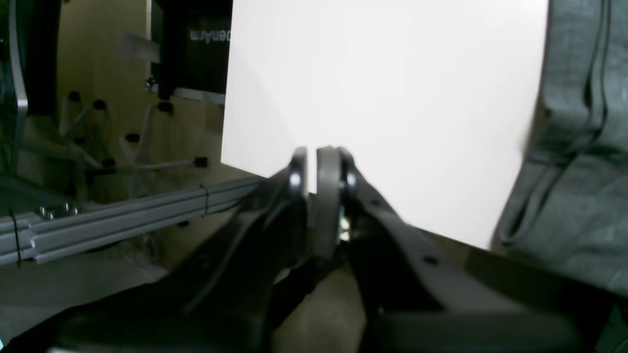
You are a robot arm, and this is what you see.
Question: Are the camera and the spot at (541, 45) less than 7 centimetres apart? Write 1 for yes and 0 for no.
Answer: 0

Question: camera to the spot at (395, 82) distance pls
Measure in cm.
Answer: Approximately 16.9 centimetres.

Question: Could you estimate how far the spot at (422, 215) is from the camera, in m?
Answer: Approximately 0.171 metres.

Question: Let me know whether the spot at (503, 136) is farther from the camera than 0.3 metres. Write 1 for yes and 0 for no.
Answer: 0

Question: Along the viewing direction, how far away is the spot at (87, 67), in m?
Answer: Approximately 2.219 metres.

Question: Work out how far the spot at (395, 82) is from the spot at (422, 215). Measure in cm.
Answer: Approximately 8.7 centimetres.

